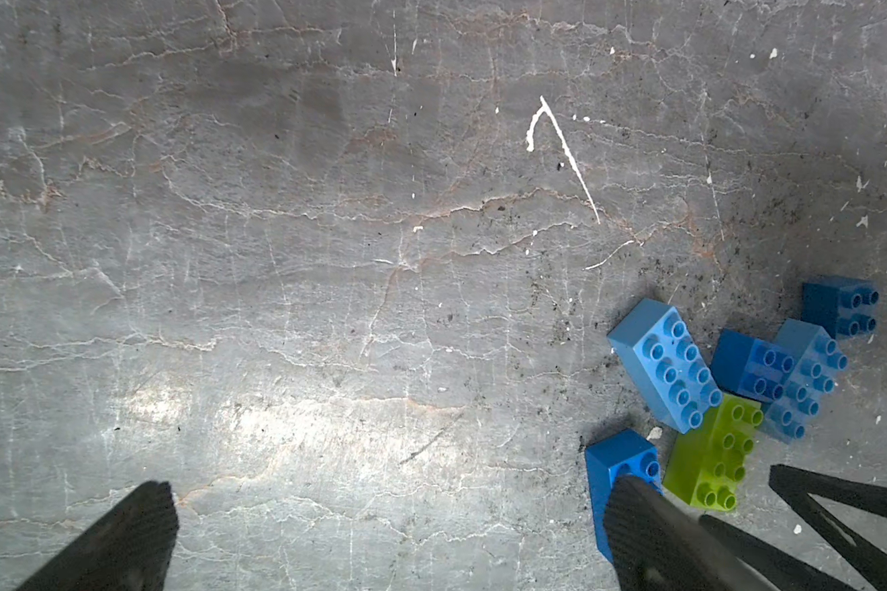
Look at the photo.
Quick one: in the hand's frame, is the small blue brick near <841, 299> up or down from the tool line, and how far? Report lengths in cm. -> down 5.8 cm
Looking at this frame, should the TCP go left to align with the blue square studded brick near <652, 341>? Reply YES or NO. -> NO
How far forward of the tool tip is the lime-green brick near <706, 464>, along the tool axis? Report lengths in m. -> 0.117 m
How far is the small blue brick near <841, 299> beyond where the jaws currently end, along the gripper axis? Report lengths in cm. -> 17.0 cm
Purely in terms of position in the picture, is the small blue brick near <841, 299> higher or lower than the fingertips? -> higher
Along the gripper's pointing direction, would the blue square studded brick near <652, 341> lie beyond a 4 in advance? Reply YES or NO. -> YES
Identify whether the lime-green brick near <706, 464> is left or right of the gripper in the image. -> right
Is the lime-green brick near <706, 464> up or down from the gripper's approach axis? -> down
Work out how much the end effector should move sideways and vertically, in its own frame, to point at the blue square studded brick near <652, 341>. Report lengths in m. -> right 0.135 m, down 0.052 m
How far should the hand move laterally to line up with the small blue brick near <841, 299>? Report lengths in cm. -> right 27.5 cm
